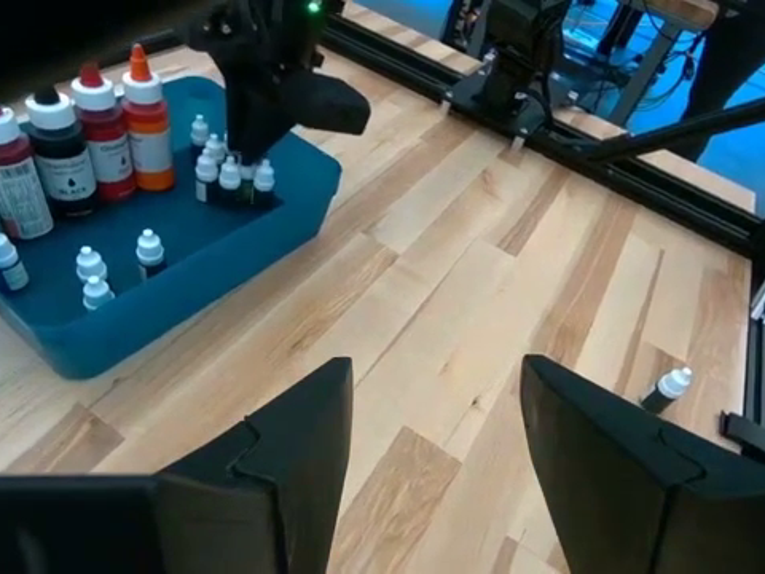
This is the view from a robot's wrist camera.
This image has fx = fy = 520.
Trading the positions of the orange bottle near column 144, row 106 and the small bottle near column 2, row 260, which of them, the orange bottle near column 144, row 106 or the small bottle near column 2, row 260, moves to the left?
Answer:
the orange bottle
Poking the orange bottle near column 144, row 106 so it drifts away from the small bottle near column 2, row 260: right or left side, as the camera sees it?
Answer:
left
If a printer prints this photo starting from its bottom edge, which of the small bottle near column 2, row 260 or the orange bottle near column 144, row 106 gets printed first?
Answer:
the small bottle
